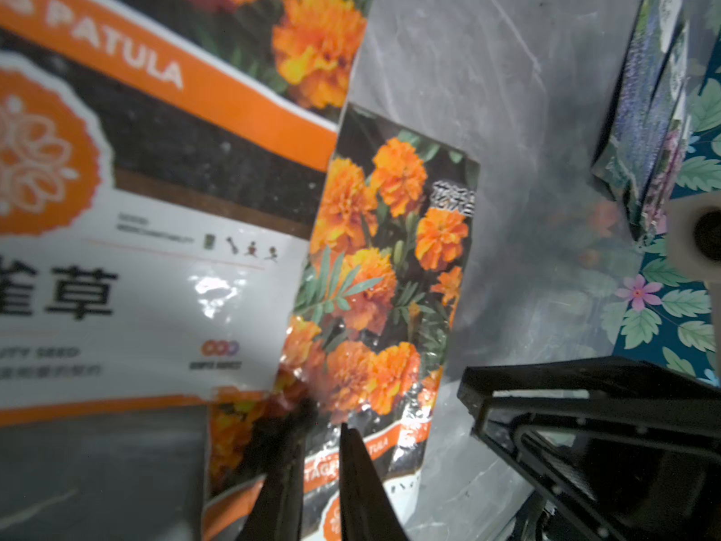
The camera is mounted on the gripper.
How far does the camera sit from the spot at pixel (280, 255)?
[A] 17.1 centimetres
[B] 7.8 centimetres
B
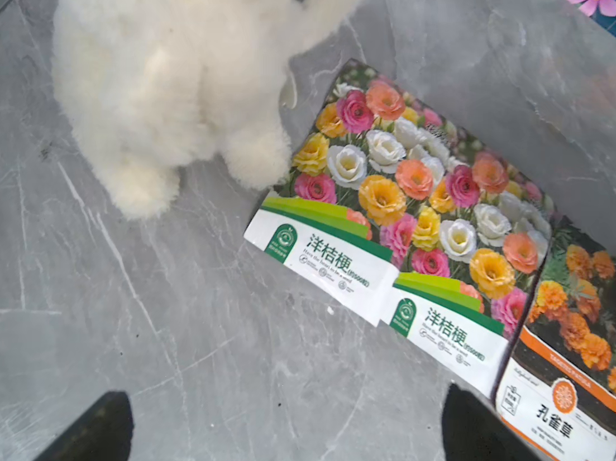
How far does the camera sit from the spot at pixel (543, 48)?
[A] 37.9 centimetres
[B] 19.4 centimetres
A
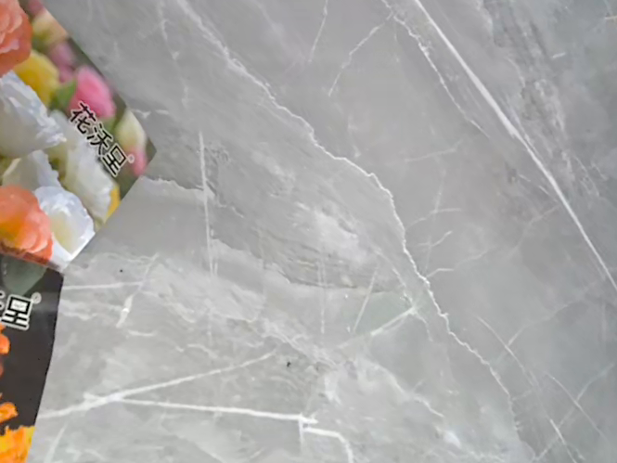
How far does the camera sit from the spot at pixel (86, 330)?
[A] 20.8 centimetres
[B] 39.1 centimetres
A
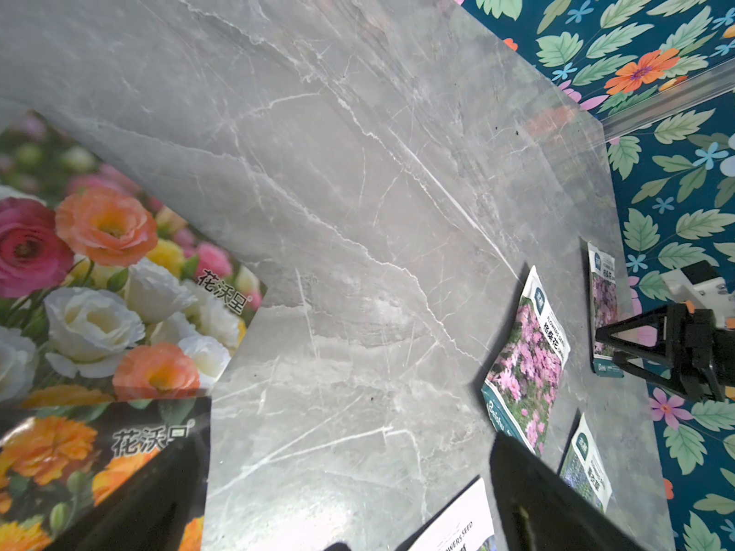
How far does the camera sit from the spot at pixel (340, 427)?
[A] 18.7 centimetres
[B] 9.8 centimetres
A
